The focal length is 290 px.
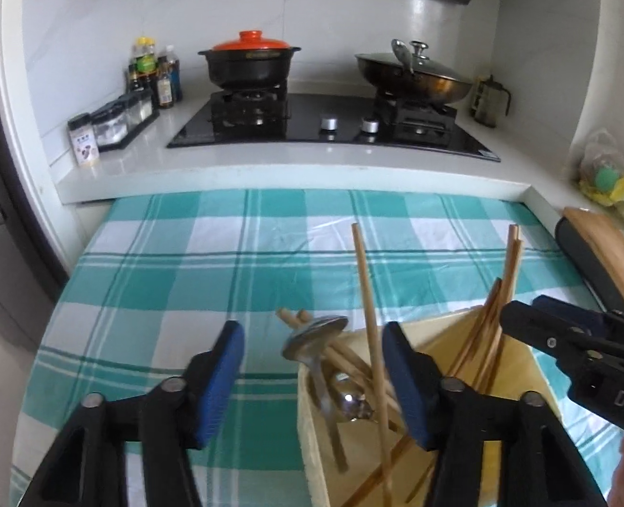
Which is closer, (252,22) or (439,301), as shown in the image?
(439,301)

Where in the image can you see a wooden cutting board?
(616, 256)

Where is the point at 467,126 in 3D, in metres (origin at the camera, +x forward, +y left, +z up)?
(0.789, -0.504, 0.412)

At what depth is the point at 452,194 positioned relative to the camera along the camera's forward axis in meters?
0.528

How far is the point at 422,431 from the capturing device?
0.220 feet

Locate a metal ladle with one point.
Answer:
(315, 336)

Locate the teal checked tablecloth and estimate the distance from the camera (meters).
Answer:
(218, 270), 0.369 meters

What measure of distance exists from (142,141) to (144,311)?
0.449 m

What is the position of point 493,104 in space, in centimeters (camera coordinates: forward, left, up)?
(80.3, -65.4, 53.2)

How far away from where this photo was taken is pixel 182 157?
19.24 inches

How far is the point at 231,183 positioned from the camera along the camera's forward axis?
481 millimetres

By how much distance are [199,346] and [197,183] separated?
30.0 cm

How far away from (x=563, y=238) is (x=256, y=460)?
623 mm

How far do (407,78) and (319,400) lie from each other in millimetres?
647

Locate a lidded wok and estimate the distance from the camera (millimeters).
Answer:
(413, 74), 525 millimeters

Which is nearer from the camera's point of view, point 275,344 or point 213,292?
point 275,344

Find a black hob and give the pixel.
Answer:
(332, 128)

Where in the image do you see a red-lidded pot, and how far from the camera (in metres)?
[248,59], 0.535 metres

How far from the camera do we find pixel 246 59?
532mm

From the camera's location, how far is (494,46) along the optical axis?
0.743m

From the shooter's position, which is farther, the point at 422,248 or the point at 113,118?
the point at 113,118

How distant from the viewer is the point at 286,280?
14.31 inches

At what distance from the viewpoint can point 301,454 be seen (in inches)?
8.43
